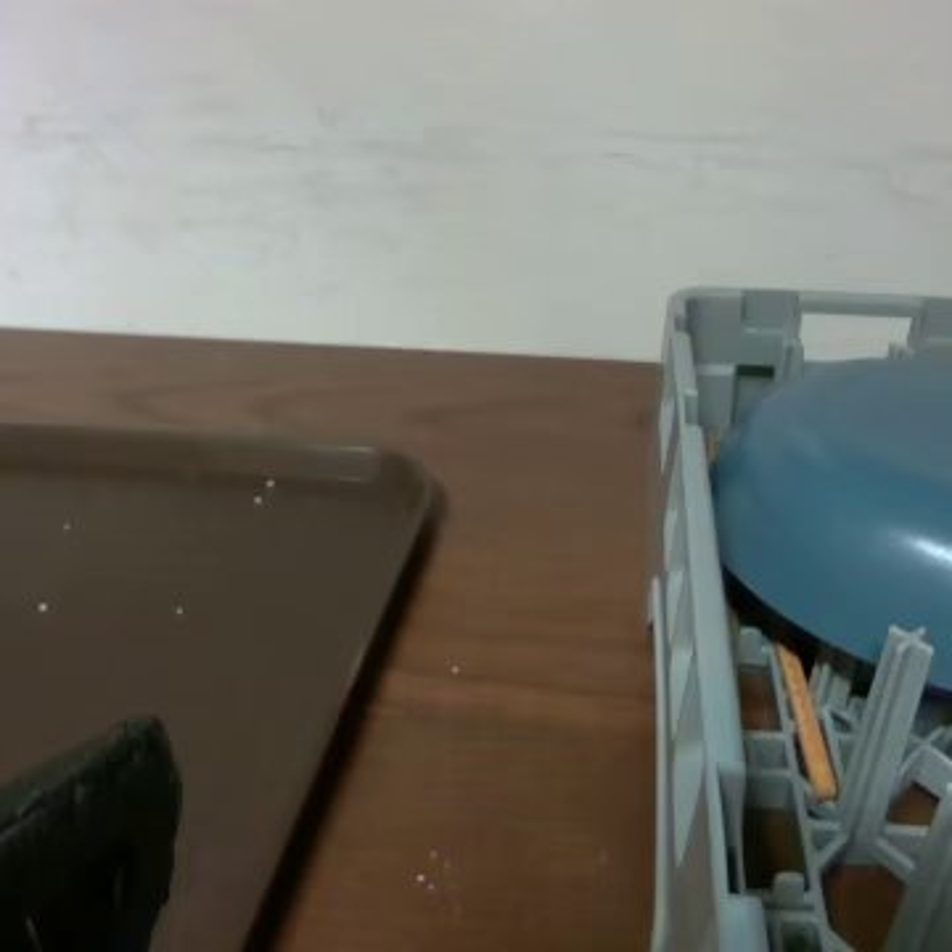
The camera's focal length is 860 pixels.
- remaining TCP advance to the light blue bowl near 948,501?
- 16.9 cm
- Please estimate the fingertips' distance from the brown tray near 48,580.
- 37.5 cm
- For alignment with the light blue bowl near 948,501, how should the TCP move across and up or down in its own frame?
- 11.2 cm to the right and 4.8 cm down
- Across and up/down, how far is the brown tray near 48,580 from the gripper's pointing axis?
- 24.2 cm to the left and 13.2 cm down
